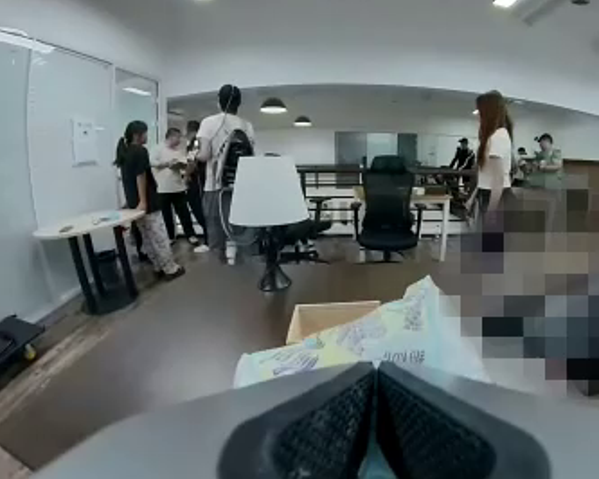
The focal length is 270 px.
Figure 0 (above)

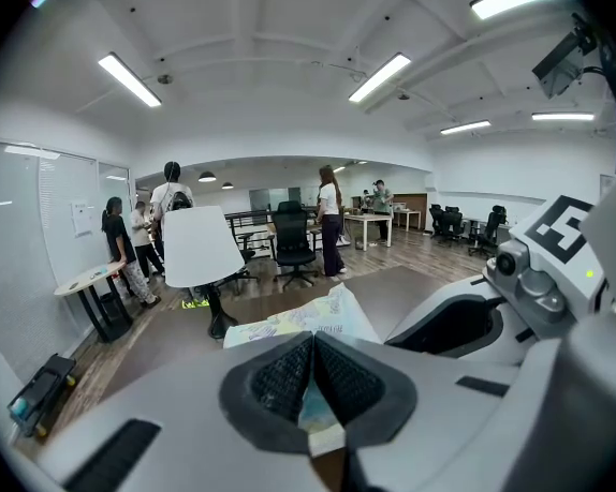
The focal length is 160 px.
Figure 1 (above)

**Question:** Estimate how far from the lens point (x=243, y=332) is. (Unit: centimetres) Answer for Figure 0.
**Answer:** ~59 centimetres

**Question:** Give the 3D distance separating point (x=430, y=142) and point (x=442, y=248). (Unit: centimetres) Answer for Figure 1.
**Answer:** ~372 centimetres

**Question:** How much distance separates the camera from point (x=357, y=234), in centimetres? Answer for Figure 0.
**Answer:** ~240 centimetres

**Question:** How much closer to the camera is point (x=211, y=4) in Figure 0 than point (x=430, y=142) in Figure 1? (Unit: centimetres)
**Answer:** 88 centimetres

